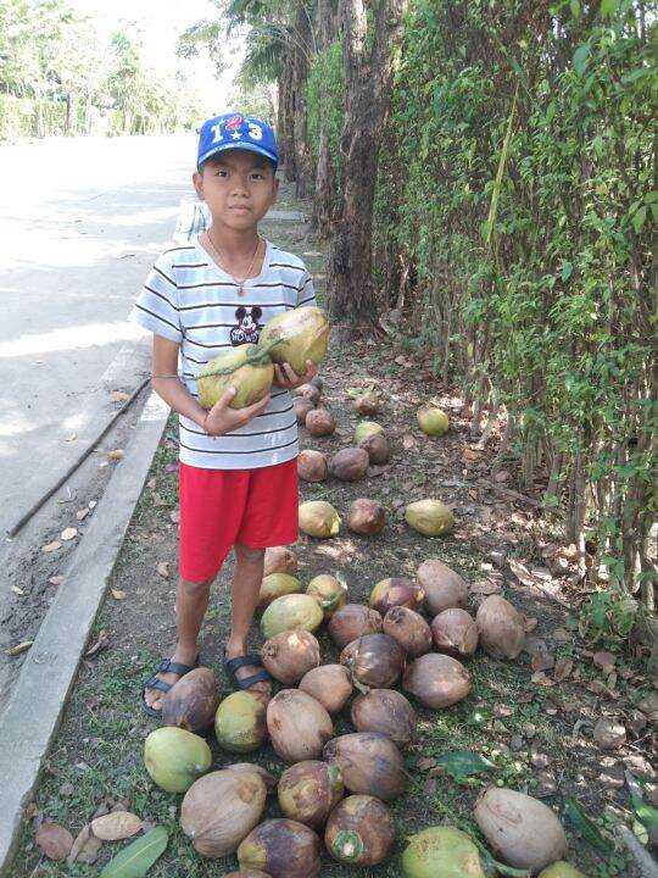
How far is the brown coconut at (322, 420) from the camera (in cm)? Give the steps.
Endpoints: (304, 423), (335, 423)
Physical size ≈ 21.3 cm
Apparent size = 335 - 304 = 31 px
Focal length ≈ 680 px
Distance from the camera = focal length · physical size / apparent size = 680 · 21.3 / 31 = 467.2 cm
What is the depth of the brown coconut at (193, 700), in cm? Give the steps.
Endpoints: (197, 667), (197, 733)
Physical size ≈ 23.0 cm
Apparent size = 733 - 667 = 66 px
Distance from the camera = focal length · physical size / apparent size = 680 · 23.0 / 66 = 237.0 cm
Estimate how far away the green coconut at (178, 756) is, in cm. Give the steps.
Endpoints: (143, 760), (212, 760)
Physical size ≈ 22.2 cm
Apparent size = 212 - 143 = 69 px
Distance from the camera = focal length · physical size / apparent size = 680 · 22.2 / 69 = 218.8 cm
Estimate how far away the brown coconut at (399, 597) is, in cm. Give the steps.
Endpoints: (369, 598), (423, 592)
Physical size ≈ 23.1 cm
Apparent size = √((423 - 369)² + (598 - 592)²) = 54 px
Distance from the camera = focal length · physical size / apparent size = 680 · 23.1 / 54 = 290.9 cm
